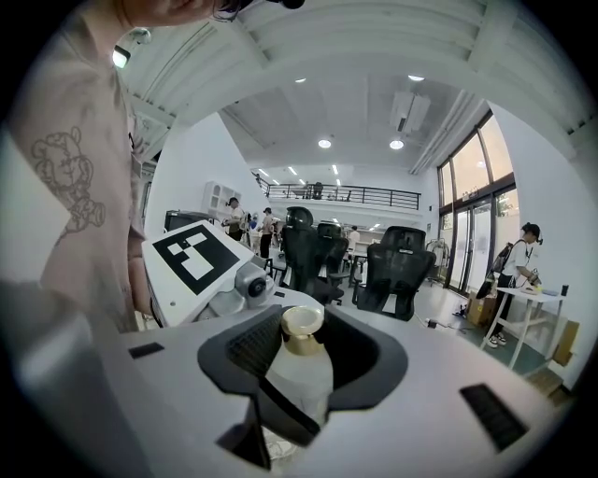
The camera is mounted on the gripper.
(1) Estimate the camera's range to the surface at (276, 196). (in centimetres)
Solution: roughly 720.5 centimetres
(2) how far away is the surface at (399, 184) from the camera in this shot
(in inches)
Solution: roughly 207.0 inches
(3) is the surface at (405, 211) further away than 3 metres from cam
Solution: yes
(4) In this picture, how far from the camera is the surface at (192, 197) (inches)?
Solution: roughly 96.7 inches
